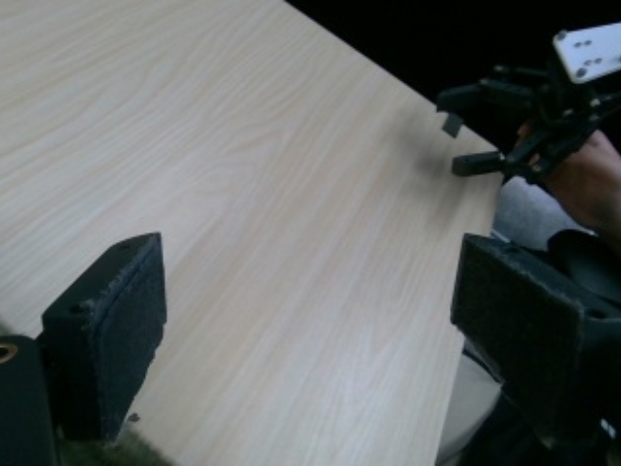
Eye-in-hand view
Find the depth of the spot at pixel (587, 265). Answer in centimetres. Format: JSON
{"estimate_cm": 46.9}
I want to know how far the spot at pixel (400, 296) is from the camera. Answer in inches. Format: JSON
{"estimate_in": 14.3}
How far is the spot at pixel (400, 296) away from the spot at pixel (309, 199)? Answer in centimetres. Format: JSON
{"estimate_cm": 11.5}
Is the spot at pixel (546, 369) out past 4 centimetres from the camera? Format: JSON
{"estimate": true}
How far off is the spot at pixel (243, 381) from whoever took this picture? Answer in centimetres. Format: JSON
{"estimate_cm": 26.8}
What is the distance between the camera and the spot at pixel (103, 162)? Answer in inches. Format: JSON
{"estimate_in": 12.2}
